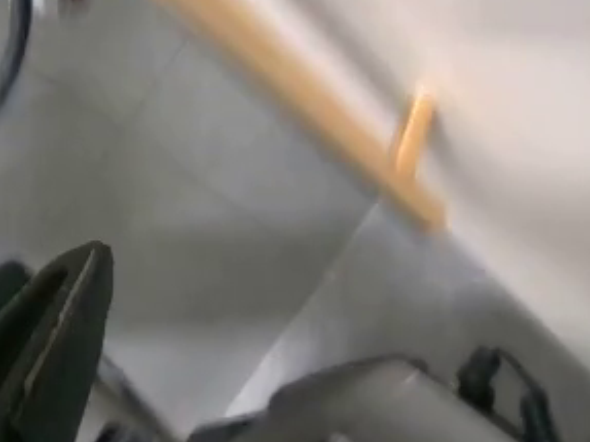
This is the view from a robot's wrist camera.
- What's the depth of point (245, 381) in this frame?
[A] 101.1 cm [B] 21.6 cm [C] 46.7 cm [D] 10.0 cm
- [A]
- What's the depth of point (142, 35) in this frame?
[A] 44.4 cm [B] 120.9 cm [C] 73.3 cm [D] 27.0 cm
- [C]
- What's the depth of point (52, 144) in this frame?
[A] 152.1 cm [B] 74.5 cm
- [B]
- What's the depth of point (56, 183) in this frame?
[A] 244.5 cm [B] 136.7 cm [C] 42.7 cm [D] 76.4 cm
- [D]
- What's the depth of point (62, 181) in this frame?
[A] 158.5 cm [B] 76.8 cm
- [B]
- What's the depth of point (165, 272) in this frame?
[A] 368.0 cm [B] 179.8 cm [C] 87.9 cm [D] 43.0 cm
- [C]
